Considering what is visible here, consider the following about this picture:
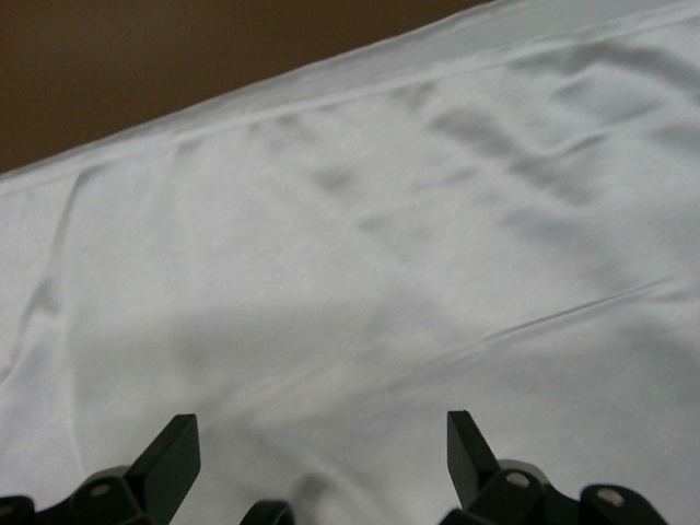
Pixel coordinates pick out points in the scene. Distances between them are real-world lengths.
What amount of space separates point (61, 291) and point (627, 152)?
0.34m

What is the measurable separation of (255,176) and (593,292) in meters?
0.20

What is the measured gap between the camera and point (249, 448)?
0.793 feet

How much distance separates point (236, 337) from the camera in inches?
9.65

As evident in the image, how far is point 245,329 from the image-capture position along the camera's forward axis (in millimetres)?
244

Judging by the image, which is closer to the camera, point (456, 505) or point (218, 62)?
point (456, 505)

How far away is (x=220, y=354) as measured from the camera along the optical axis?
24.6cm

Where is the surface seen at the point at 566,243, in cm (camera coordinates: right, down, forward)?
(11.2, -1.1, 22.0)

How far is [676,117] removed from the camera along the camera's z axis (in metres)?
0.21

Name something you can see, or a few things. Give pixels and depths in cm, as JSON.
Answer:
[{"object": "shiny white cloth", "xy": [383, 219], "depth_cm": 23.4}]

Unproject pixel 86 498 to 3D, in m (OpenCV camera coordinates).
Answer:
(-0.063, 0.055, 0.099)

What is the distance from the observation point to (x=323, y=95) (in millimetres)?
242

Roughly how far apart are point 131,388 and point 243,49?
21.4cm

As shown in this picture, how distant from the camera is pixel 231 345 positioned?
0.24 meters

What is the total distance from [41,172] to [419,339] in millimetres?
257

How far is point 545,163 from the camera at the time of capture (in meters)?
0.22

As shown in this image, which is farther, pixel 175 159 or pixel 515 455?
pixel 175 159
